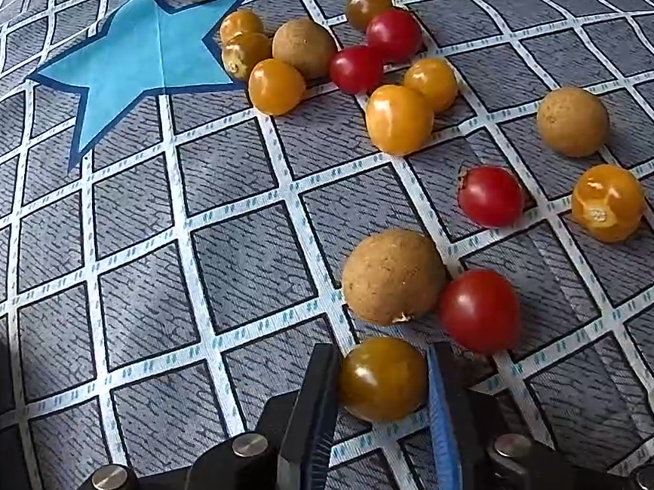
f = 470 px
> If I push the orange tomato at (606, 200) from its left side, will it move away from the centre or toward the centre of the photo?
Away from the centre.
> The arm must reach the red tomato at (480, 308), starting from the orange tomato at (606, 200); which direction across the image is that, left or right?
Left.
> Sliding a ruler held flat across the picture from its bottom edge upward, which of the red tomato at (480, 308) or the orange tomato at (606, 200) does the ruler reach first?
The red tomato.
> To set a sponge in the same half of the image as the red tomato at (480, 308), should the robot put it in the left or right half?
Right.
